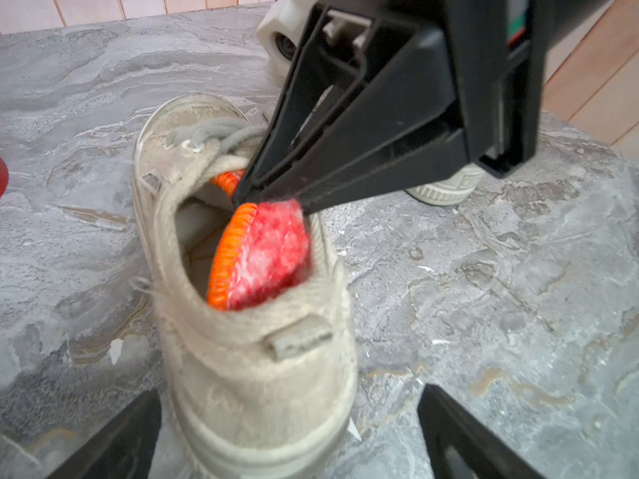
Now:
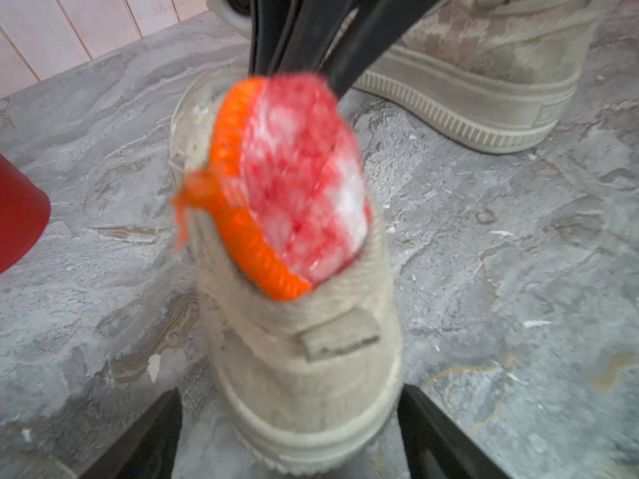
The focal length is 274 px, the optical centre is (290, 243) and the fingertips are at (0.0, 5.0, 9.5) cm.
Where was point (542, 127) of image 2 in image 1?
[464, 190]
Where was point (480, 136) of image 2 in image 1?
[420, 188]
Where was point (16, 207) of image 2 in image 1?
out of view
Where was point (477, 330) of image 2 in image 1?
[399, 343]
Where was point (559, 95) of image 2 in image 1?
[478, 169]
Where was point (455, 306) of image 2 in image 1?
[385, 322]
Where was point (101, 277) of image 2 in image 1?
[63, 258]
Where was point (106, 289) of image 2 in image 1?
[69, 270]
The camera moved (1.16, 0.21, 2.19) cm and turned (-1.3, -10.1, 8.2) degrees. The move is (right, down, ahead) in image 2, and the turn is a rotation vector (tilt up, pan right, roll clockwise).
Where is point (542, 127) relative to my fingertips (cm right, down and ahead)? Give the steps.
Same point in image 1: (464, 190)
Lens distortion: small, but non-square pixels can throw off triangulation
Depth ≈ 18.7 cm
Right of the camera ≈ 17.3 cm
Down from the camera ≈ -7.5 cm
Offset = (right, down, depth) - fingertips = (17.3, -7.5, 18.7) - (0.0, 5.0, 9.5) = (17.3, -12.5, 9.2) cm
Is that point where the fingertips would close? no
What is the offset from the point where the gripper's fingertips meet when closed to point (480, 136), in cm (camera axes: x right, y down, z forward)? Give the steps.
Same point in image 1: (420, 188)
Lens distortion: small, but non-square pixels can throw off triangulation
Depth ≈ 19.7 cm
Right of the camera ≈ 13.8 cm
Down from the camera ≈ -7.3 cm
Offset = (right, down, depth) - fingertips = (13.8, -7.3, 19.7) - (0.0, 5.0, 9.5) = (13.8, -12.3, 10.2) cm
Is that point where the fingertips would close? no
